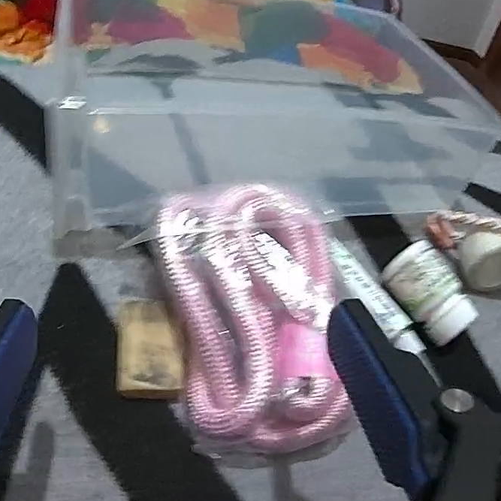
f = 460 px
- gripper opening for the small brown card @ [146, 345]: 2.4 cm
- the small brown card @ [146, 345] observed depth: 16.7 cm
